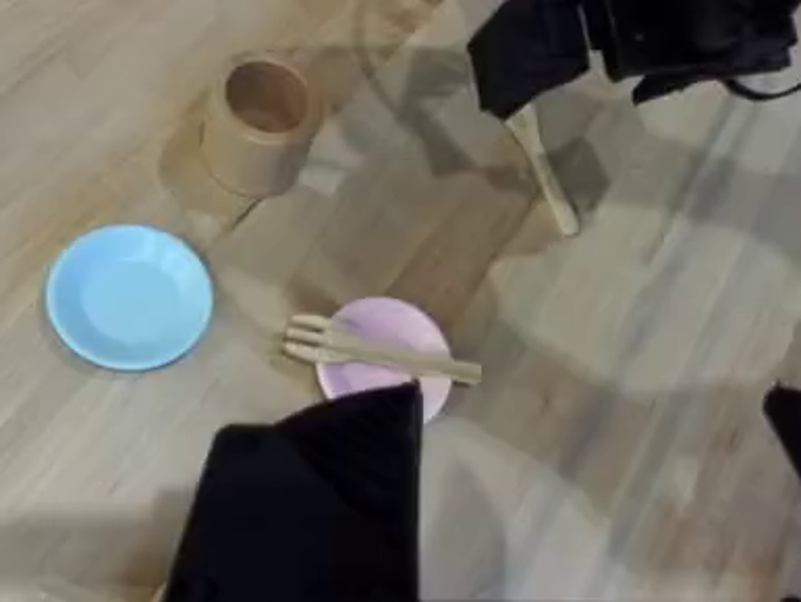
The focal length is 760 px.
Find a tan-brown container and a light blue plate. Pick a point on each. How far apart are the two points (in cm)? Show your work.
Tan-brown container: pixel (262, 108), depth ≈ 43.0 cm
Light blue plate: pixel (129, 291), depth ≈ 39.5 cm
Gap in the image plane ≈ 12.3 cm
Depth gap = 43.0 - 39.5 = 3.5 cm
Total distance = √(gap in the image plane² + depth gap²) = √(12.3² + 3.5²) = 12.8 cm
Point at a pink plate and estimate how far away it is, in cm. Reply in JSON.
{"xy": [382, 318], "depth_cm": 43.4}
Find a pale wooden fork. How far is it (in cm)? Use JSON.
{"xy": [318, 341], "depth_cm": 40.7}
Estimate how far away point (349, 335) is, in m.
0.415
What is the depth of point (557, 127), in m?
0.537
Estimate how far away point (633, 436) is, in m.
0.479
